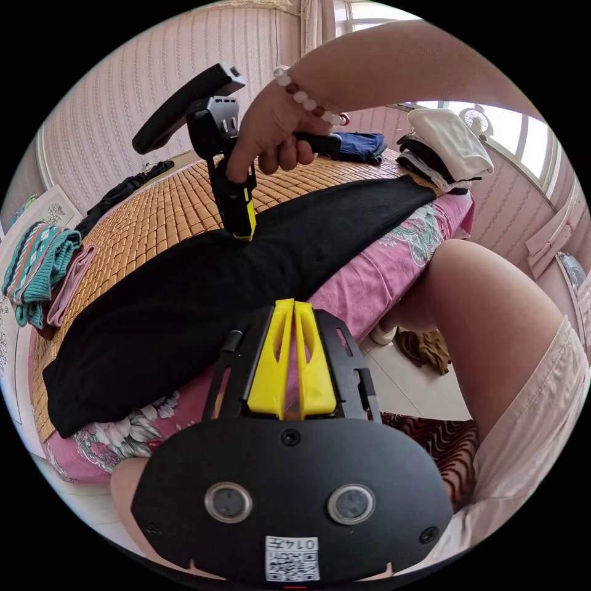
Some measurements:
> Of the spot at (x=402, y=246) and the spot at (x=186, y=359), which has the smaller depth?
The spot at (x=186, y=359).
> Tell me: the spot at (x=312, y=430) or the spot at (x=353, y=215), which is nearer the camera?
The spot at (x=312, y=430).
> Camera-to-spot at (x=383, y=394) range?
~62.9 cm.
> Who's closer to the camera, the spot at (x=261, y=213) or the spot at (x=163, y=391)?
The spot at (x=163, y=391).
